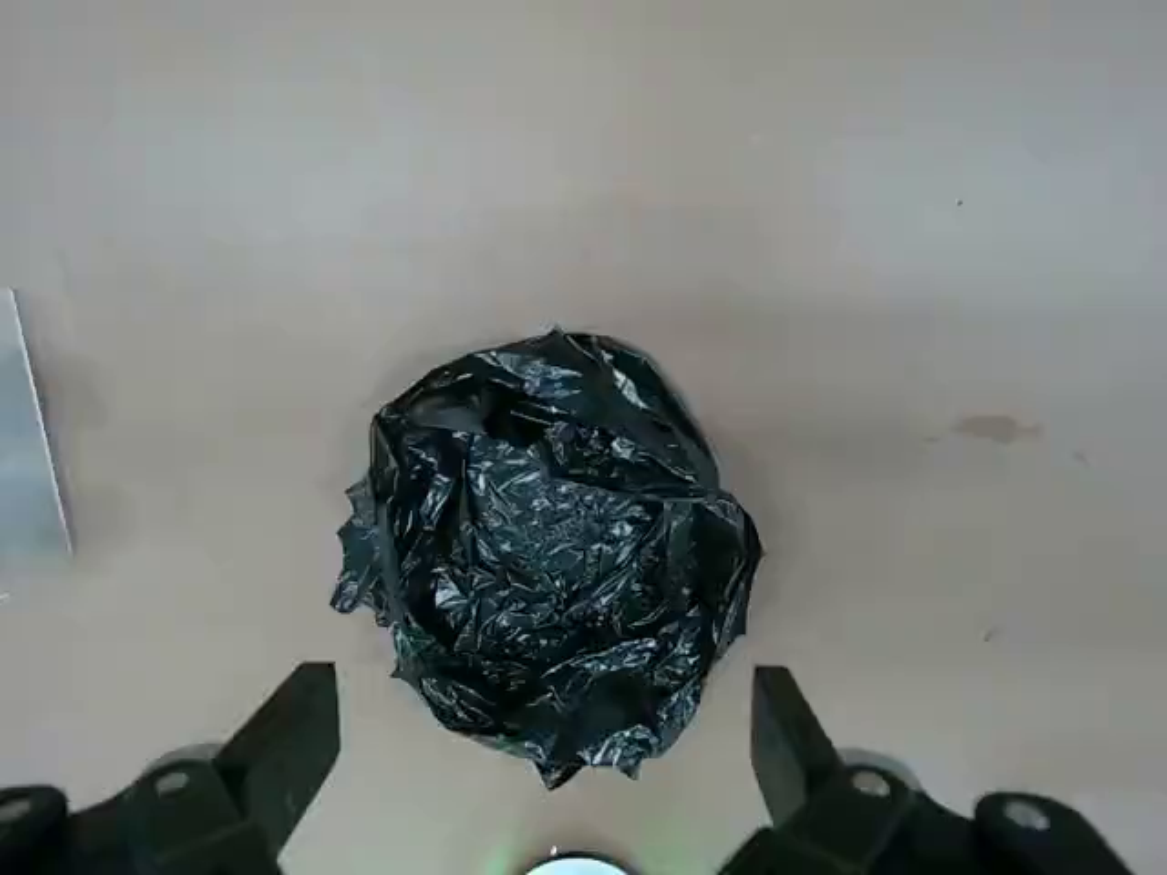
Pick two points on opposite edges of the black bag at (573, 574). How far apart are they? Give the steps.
Actual size ≈ 35.9 cm
Opposite edges: (408, 390), (694, 709)
Apparent size = √((694 − 408)² + (709 − 390)²) = 428 px
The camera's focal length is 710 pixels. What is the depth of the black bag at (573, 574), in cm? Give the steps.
Distance from the camera = focal length × actual size / apparent size = 710 × 35.9 / 428 = 59.6 cm
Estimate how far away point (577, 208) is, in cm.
54.7
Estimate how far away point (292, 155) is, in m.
0.531
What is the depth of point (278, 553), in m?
0.618
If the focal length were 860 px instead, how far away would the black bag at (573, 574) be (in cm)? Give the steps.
Distance from the camera = focal length × actual size / apparent size = 860 × 35.9 / 428 = 72.1 cm
